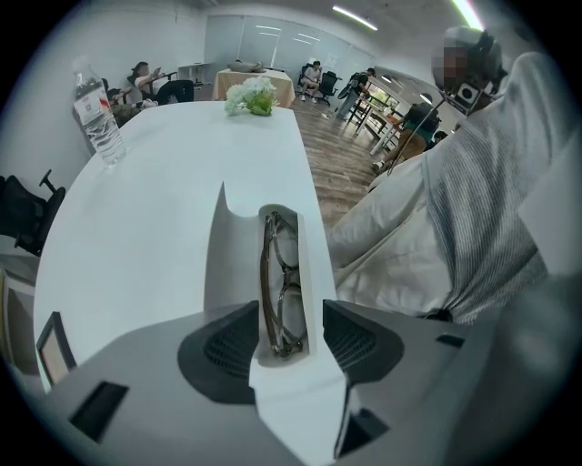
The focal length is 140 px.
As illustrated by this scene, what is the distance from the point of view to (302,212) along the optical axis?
201 millimetres

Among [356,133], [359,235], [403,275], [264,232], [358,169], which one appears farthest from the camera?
[356,133]

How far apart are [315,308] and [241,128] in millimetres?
397

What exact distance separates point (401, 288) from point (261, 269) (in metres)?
0.316

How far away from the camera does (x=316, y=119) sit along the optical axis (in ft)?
7.388

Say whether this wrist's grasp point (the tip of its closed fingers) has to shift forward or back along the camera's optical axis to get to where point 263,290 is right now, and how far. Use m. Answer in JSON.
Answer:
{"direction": "forward", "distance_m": 0.031}

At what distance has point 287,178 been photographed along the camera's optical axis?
22.6cm

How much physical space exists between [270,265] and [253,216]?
7.1 centimetres

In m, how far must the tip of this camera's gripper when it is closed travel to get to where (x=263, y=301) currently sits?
0.050

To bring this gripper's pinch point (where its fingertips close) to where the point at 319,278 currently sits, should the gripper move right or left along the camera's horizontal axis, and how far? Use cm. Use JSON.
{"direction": "right", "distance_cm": 2.7}

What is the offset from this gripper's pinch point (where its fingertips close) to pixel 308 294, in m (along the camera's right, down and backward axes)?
(0.010, 0.009, -0.025)

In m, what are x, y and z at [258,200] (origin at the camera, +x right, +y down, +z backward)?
(-0.047, -0.049, -0.193)

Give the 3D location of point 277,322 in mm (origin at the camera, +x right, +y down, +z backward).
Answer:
(-14, 94, -130)

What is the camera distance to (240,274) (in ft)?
0.473

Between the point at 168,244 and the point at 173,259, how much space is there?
0.073ft

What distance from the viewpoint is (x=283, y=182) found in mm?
220

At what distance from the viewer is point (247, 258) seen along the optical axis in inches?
6.06

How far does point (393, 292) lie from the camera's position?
0.901ft

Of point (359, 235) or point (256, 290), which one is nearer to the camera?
point (256, 290)

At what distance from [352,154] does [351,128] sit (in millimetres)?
1392

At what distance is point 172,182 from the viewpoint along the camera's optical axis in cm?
17.2

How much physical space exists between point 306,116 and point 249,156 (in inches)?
117.06

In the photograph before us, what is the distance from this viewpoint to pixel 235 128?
26.9cm

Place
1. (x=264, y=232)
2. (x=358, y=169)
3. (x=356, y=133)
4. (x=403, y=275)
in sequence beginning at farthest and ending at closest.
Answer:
(x=356, y=133), (x=358, y=169), (x=403, y=275), (x=264, y=232)

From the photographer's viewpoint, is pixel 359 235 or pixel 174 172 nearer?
pixel 174 172

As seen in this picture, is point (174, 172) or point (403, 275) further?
point (403, 275)

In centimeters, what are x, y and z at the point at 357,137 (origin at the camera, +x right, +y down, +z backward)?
(140.7, -204.1, -236.8)
